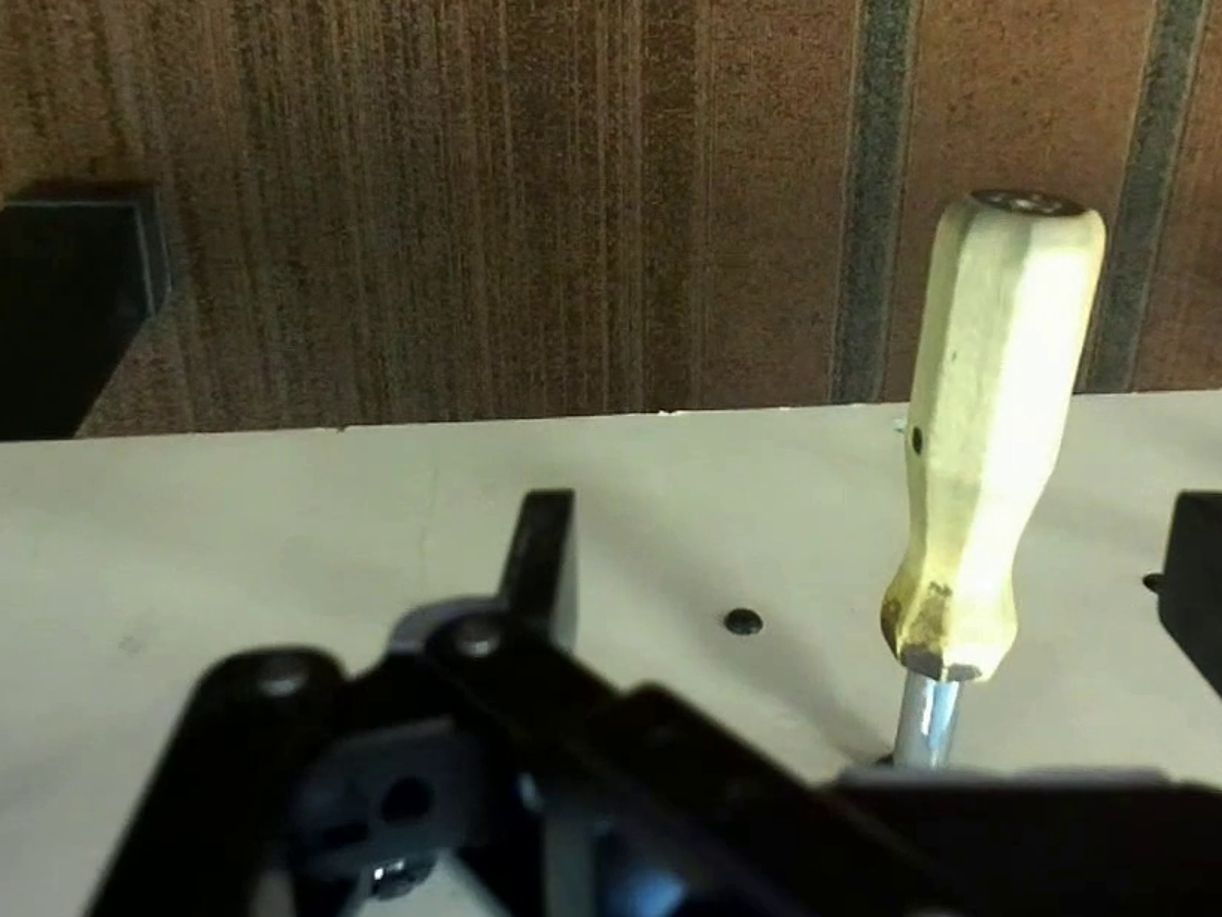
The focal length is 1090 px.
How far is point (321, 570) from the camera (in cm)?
39.0
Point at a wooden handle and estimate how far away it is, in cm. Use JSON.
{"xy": [1021, 242], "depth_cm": 22.8}
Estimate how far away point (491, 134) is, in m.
1.019
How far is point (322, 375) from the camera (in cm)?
108.6
